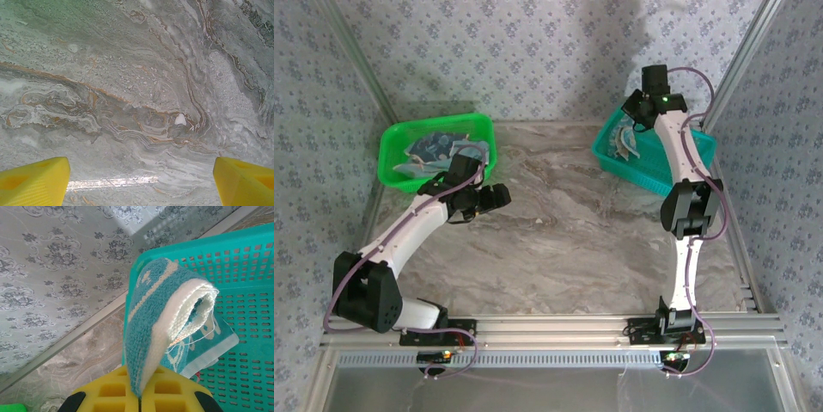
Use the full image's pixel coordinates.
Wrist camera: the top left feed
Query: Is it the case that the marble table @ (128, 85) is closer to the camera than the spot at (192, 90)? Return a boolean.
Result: True
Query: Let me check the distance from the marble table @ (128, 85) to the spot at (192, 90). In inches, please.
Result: 4.2 in
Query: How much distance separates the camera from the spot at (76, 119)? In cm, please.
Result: 20.1 cm
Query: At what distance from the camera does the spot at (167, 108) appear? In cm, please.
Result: 24.9 cm
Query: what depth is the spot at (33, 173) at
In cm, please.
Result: 7.1 cm
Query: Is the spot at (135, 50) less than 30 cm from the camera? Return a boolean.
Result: True
